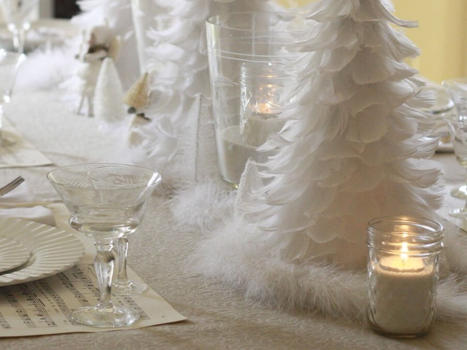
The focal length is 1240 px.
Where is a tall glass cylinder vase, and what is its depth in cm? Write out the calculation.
Pixel: (248, 83)
Opposite edges: (235, 186), (257, 13)
Span in pixels = √((257 - 235)² + (186 - 13)²) = 174 px
Actual span ≈ 18.2 cm
Depth = focal length · actual span / span in pixels = 1240 · 18.2 / 174 = 129.7 cm
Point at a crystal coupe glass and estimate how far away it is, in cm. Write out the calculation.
Pixel: (105, 224)
Opposite edges: (103, 164), (106, 326)
Span in pixels = √((106 - 103)² + (326 - 164)²) = 162 px
Actual span ≈ 13.5 cm
Depth = focal length · actual span / span in pixels = 1240 · 13.5 / 162 = 103.3 cm
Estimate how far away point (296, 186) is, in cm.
115.2
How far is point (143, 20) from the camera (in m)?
1.725
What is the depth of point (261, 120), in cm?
126.6
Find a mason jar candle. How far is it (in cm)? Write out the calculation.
Pixel: (402, 274)
Opposite edges: (400, 336), (404, 216)
Span in pixels = √((404 - 400)² + (336 - 216)²) = 120 px
Actual span ≈ 10.0 cm
Depth = focal length · actual span / span in pixels = 1240 · 10.0 / 120 = 103.3 cm
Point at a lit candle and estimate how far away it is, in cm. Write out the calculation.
Pixel: (403, 293)
Opposite edges: (401, 335), (403, 241)
Span in pixels = √((403 - 401)² + (335 - 241)²) = 94 px
Actual span ≈ 7.7 cm
Depth = focal length · actual span / span in pixels = 1240 · 7.7 / 94 = 101.6 cm
